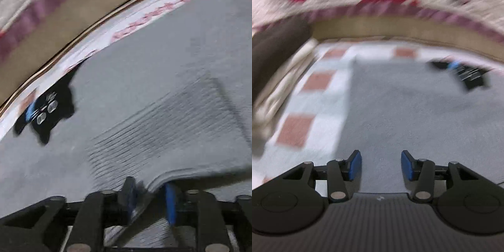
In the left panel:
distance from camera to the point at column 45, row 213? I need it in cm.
About 8.1cm.
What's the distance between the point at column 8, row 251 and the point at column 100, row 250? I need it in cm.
It's about 2.6cm.
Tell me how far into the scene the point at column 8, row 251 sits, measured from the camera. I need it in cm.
Somewhere near 5.1cm.
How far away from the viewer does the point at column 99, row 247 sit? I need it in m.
The depth is 0.058m.
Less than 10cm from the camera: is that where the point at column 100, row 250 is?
yes
